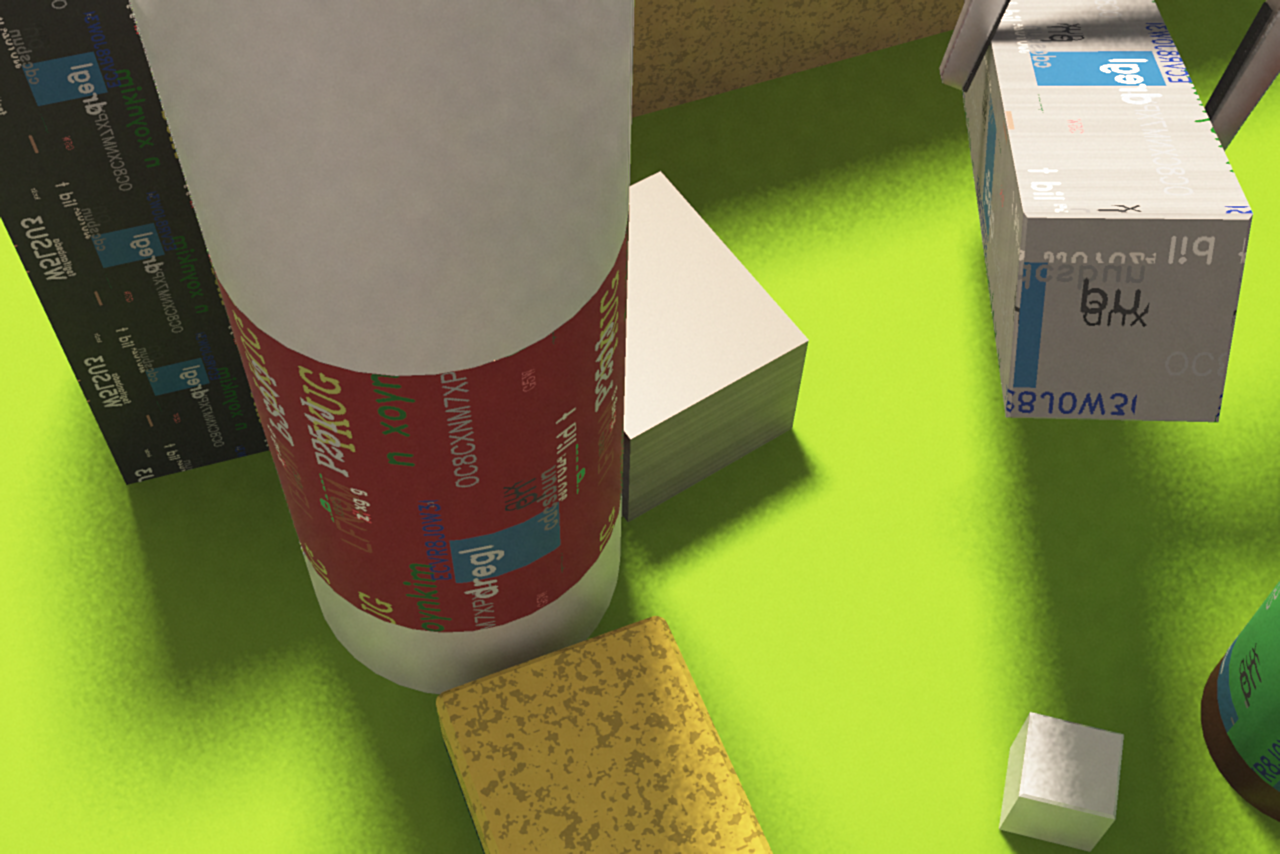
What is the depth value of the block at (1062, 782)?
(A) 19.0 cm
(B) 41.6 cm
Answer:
(B) 41.6 cm
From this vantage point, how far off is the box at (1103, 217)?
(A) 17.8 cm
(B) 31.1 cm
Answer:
(B) 31.1 cm
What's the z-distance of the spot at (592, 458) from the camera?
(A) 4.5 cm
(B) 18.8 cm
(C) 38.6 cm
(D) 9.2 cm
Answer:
(C) 38.6 cm
